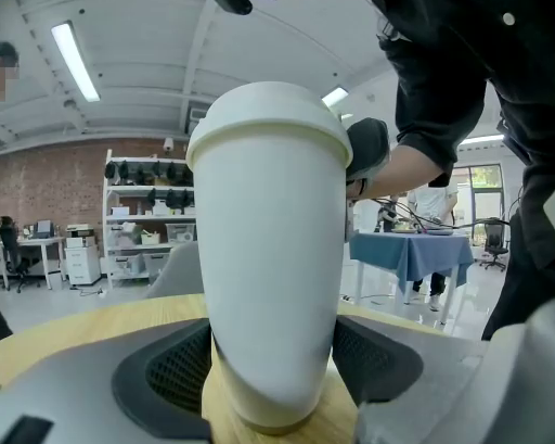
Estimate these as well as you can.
Find the distance between the spot at (x=173, y=154) and the white bottle at pixel (x=269, y=249).
A: 7.6 ft
B: 11.2 ft
B: 11.2 ft
Find the distance between the spot at (x=202, y=98) and the spot at (x=180, y=155).
A: 3.8 ft
B: 0.6 ft
C: 2.1 ft
D: 1.1 ft
A: 3.8 ft
Find the distance between the spot at (x=387, y=109) and the spot at (x=175, y=254).
A: 2.5 ft
B: 11.9 ft
C: 1.1 ft
D: 5.4 ft
B: 11.9 ft
Find the distance between the spot at (x=176, y=182) and the spot at (x=168, y=246).
A: 6.2 ft
B: 11.8 ft
C: 3.2 ft
C: 3.2 ft
Looking at this photo, what's the depth of the spot at (x=202, y=98)?
A: 3.3 ft
B: 6.4 ft
B: 6.4 ft
Please tell me the depth of the white bottle at pixel (x=269, y=249) as seen from the camera.
A: 0.1 ft
B: 0.7 ft
C: 0.2 ft
D: 0.3 ft
C: 0.2 ft
